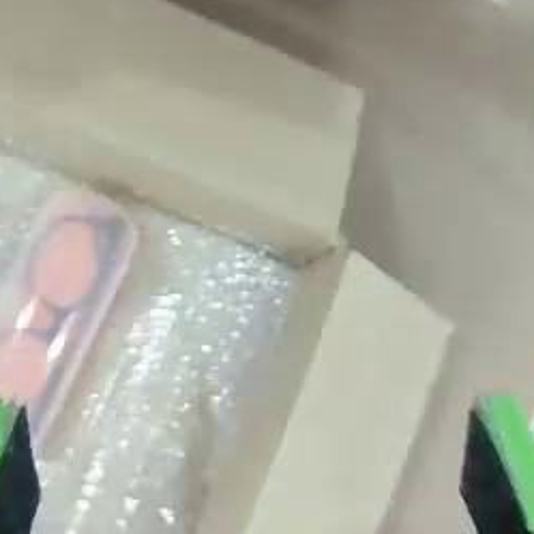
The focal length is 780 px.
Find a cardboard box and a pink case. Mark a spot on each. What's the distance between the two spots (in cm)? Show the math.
Cardboard box: pixel (144, 99), depth ≈ 44.0 cm
Pink case: pixel (58, 292), depth ≈ 47.2 cm
Difference in the image plane ≈ 12.8 cm
Depth difference = 47.2 - 44.0 = 3.2 cm
Total distance = √(difference in the image plane² + depth difference²) = √(12.8² + 3.2²) = 13.2 cm
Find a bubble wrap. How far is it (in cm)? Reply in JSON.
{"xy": [191, 324], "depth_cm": 47.7}
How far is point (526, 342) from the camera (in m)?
0.505
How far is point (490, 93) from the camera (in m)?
0.534
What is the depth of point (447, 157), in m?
0.521
